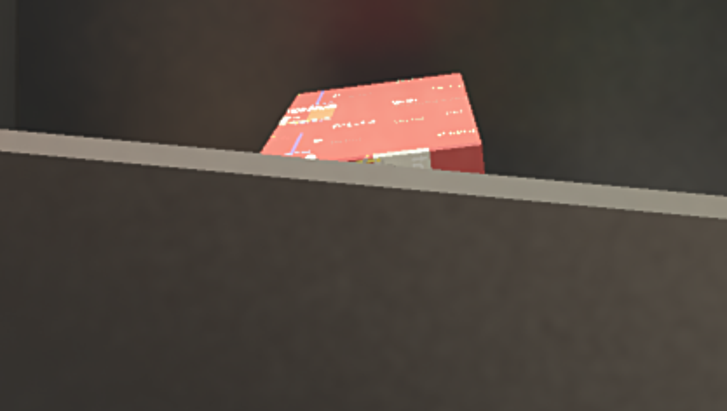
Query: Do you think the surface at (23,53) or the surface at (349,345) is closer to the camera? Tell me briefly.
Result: the surface at (349,345)
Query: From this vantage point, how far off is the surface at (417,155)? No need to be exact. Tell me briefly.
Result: Approximately 387 mm.
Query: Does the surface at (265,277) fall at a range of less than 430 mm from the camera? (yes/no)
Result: Yes
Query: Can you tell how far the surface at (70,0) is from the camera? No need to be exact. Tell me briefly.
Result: Roughly 574 mm from the viewpoint.
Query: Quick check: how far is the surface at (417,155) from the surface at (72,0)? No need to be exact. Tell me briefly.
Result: Approximately 247 mm.
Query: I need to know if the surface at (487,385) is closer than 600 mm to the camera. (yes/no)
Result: Yes
